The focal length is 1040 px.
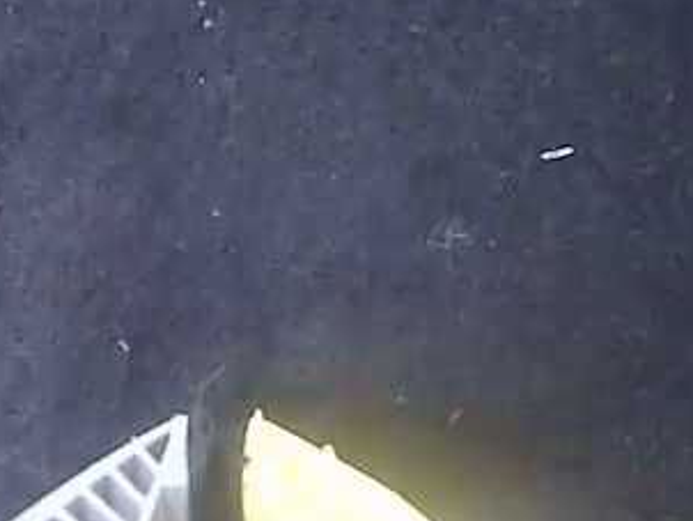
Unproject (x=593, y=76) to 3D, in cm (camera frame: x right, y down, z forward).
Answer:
(3.5, -2.6, 14.9)

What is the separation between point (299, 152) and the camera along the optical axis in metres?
0.142

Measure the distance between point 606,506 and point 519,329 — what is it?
27 mm

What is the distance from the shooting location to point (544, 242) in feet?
0.477

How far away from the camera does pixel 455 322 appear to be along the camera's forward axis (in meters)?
0.142

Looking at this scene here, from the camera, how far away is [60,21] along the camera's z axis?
0.459ft

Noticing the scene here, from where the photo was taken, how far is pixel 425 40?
5.77 inches

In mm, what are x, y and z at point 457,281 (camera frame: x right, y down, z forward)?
(15, 3, 143)

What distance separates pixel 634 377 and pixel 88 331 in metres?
0.074

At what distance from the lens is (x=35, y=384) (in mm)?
133

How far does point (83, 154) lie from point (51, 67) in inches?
0.49

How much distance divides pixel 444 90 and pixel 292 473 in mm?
60

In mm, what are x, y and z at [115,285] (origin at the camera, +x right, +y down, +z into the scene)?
(-30, 3, 136)

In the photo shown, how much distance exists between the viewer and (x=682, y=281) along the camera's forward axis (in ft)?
0.483

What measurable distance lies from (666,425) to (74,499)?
8.1 centimetres

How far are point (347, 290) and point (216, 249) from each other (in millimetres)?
18

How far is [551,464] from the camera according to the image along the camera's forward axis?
0.142 meters

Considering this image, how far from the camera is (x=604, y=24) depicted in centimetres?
15.0
